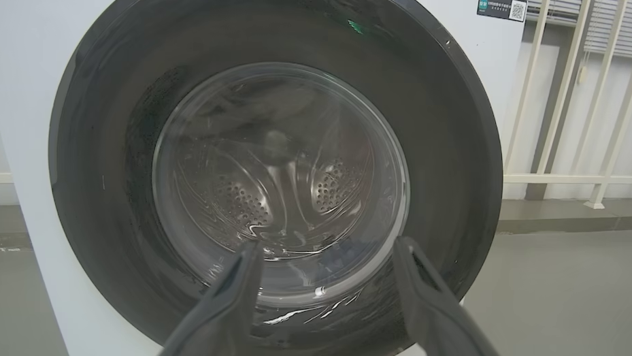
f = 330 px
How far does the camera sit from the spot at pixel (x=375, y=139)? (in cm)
42.7 cm

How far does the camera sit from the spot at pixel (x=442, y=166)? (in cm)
40.6 cm

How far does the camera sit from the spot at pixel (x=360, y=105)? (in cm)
40.9 cm

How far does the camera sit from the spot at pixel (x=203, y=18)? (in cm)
34.5 cm

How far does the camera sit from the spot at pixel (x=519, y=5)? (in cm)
41.1 cm

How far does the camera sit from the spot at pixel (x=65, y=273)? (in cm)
43.2 cm

